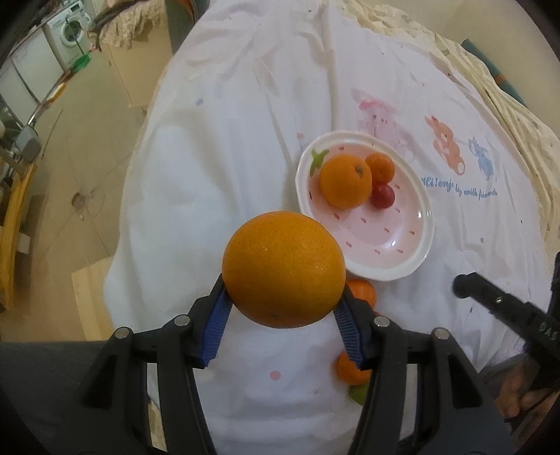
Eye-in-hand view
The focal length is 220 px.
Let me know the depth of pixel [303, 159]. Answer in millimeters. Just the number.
233
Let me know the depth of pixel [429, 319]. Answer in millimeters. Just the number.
211
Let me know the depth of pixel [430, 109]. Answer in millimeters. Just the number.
346
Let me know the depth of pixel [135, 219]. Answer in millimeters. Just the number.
194
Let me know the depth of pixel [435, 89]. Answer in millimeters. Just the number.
385
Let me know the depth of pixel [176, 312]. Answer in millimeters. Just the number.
162
